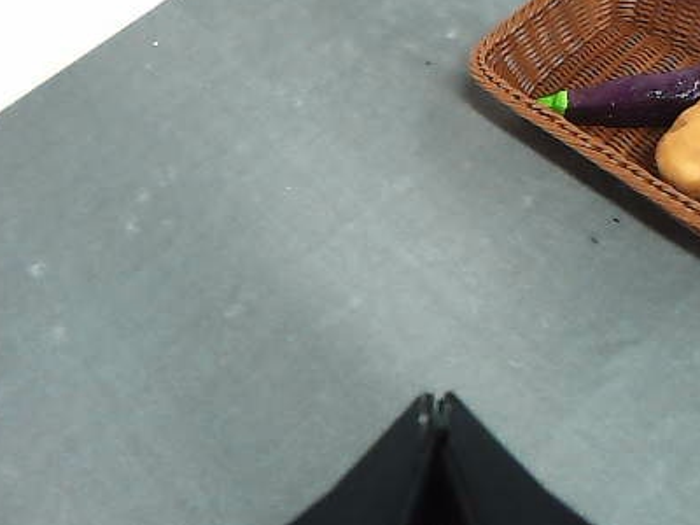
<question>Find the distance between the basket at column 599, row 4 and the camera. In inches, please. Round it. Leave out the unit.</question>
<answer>27</answer>
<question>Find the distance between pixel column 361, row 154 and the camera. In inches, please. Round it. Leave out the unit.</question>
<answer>27</answer>
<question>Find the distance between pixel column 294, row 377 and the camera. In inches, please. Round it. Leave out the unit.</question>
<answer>23</answer>
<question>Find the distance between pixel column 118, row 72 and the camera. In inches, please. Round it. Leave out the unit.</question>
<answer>32</answer>
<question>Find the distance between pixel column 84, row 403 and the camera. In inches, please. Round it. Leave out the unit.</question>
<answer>24</answer>
